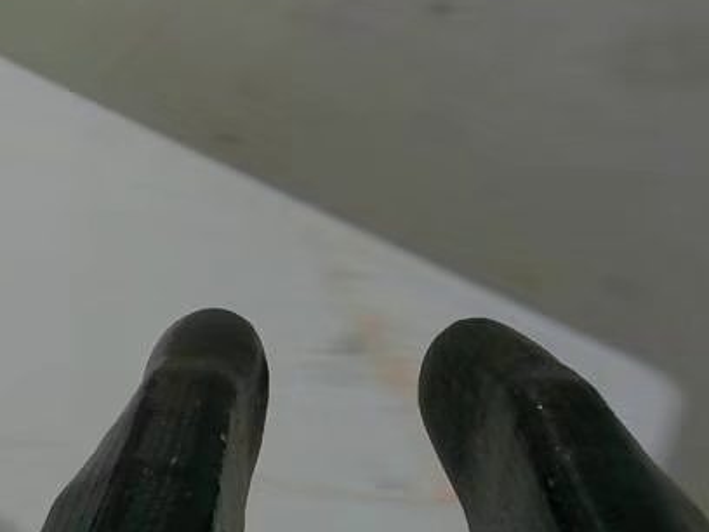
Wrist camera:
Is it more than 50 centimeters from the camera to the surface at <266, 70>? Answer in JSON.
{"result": true}

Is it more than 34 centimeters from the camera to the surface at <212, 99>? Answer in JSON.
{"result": true}

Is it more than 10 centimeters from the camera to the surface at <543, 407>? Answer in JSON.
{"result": false}

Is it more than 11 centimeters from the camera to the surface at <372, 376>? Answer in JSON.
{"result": true}

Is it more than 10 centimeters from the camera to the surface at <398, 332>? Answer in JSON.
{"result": true}

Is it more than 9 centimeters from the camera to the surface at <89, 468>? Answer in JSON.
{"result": false}

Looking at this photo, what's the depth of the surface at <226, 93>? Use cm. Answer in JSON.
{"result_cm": 82.8}

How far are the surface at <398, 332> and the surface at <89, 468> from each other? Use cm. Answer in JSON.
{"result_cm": 23.6}

